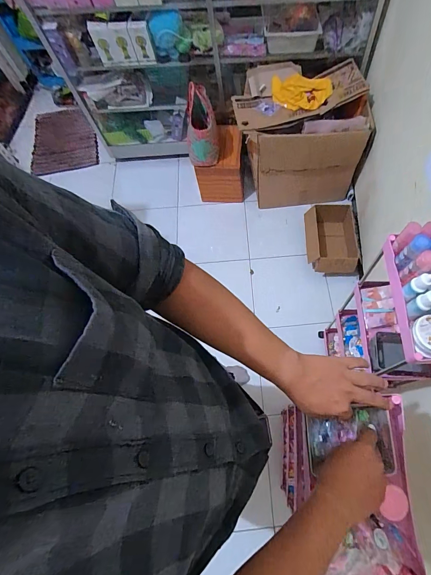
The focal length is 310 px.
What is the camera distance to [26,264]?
0.761ft

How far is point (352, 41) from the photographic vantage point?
1371 mm

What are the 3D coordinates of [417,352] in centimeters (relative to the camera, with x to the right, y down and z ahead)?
(41.3, 13.0, 56.1)

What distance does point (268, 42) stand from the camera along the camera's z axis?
135.4 cm

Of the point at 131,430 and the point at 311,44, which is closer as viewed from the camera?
the point at 131,430

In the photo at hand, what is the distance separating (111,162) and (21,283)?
6.499 feet

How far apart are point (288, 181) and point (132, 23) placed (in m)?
0.896

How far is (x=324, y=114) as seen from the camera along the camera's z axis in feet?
4.436

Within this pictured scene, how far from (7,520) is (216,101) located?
1.824 m

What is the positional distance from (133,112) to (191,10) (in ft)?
1.876

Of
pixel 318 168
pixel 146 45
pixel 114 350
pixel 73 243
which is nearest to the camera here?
pixel 114 350

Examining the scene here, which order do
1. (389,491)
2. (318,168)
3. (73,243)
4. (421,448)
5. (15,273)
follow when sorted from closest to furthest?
1. (15,273)
2. (73,243)
3. (389,491)
4. (421,448)
5. (318,168)

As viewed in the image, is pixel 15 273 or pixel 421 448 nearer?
pixel 15 273

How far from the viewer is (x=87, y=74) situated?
150.0 centimetres

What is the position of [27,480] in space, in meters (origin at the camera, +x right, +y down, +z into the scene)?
(-0.101, 0.108, 0.196)

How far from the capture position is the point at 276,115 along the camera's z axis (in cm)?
138.9

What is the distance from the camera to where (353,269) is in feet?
4.728

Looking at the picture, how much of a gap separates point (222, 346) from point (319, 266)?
118.5 centimetres

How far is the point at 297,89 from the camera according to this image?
136.3cm

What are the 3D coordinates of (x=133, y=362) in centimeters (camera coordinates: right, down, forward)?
(-6.4, 6.3, 27.8)

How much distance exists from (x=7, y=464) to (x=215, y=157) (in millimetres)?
1546

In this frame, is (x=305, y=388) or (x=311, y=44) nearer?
(x=305, y=388)

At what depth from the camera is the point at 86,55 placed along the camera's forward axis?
1.406 meters
